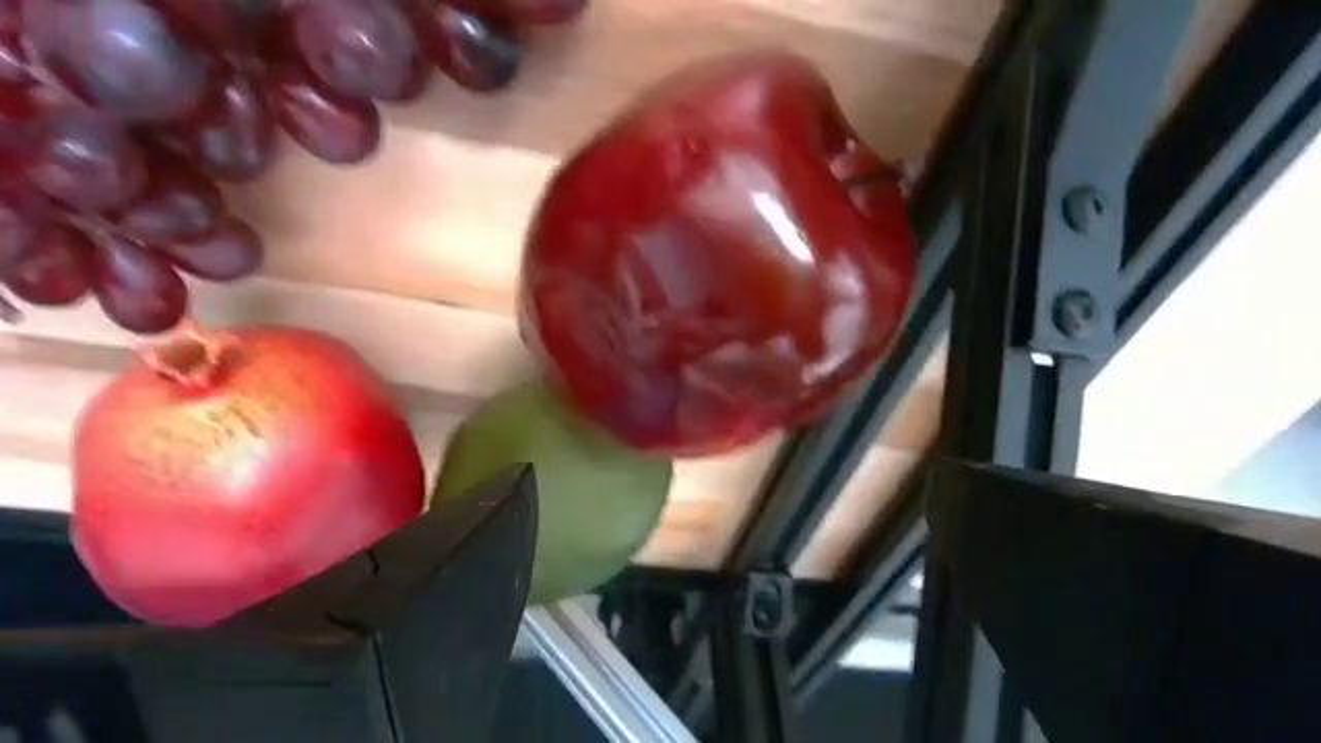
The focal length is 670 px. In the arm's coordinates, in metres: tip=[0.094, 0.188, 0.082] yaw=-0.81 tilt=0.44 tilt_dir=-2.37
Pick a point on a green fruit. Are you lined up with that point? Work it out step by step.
Green fruit: at (568, 496)
Going straight down, the gripper lands at: (725, 351)
Gap right in the picture ~ -0.038 m
Gap up in the picture ~ -0.057 m
Picture right, in the arm's axes = (cos(yaw), sin(yaw)) = (cos(-0.81), sin(-0.81)) = (0.689, -0.724)
Picture up, in the arm's axes = (-sin(yaw), cos(yaw)) = (0.724, 0.689)
Move = gap right * picture right + gap up * picture up = -0.038 * (0.689, -0.724) + (-0.057) * (0.724, 0.689) = (-0.067, -0.012) m
Goal = tip + move = (0.094, 0.188) + (-0.067, -0.012) = (0.027, 0.176) m
Length of the move = sqrt((-0.067)**2 + (-0.012)**2) = 0.068 m
Lined up (within 0.02 m)? 0.068 >= 0.02, so no
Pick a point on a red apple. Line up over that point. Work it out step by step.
Red apple: at (711, 261)
Going straight down, the gripper lands at: (725, 351)
Gap right in the picture ~ -0.004 m
Gap up in the picture ~ 0.018 m
Picture right, in the arm's axes = (cos(yaw), sin(yaw)) = (cos(-0.81), sin(-0.81)) = (0.689, -0.724)
Picture up, in the arm's axes = (-sin(yaw), cos(yaw)) = (0.724, 0.689)
Move = gap right * picture right + gap up * picture up = -0.004 * (0.689, -0.724) + 0.018 * (0.724, 0.689) = (0.010, 0.015) m
Goal = tip + move = (0.094, 0.188) + (0.010, 0.015) = (0.104, 0.203) m
Length of the move = sqrt(0.010**2 + 0.015**2) = 0.018 m
Lined up before the move (within 0.02 m)? 0.018 < 0.02, so yes
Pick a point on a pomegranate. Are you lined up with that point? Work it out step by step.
Pomegranate: at (236, 465)
Going straight down, the gripper lands at: (725, 351)
Gap right in the picture ~ -0.110 m
Gap up in the picture ~ -0.032 m
Picture right, in the arm's axes = (cos(yaw), sin(yaw)) = (cos(-0.81), sin(-0.81)) = (0.689, -0.724)
Picture up, in the arm's axes = (-sin(yaw), cos(yaw)) = (0.724, 0.689)
Move = gap right * picture right + gap up * picture up = -0.110 * (0.689, -0.724) + (-0.032) * (0.724, 0.689) = (-0.099, 0.058) m
Goal = tip + move = (0.094, 0.188) + (-0.099, 0.058) = (-0.005, 0.246) m
Length of the move = sqrt((-0.099)**2 + 0.058**2) = 0.115 m
Lined up (within 0.02 m)? 0.115 >= 0.02, so no
